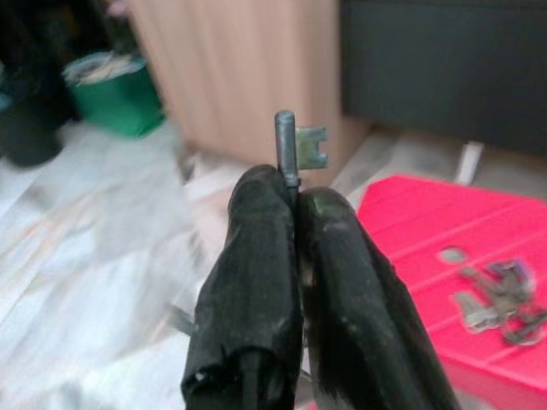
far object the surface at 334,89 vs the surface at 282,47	The surface at 334,89.
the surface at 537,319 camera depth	0.368 m.
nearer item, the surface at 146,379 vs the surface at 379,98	The surface at 146,379.
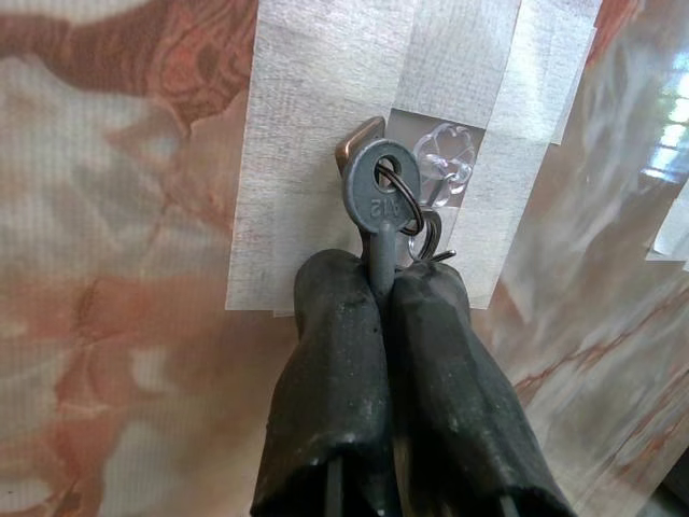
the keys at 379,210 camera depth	0.095 m.
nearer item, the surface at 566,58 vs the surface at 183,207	The surface at 183,207.
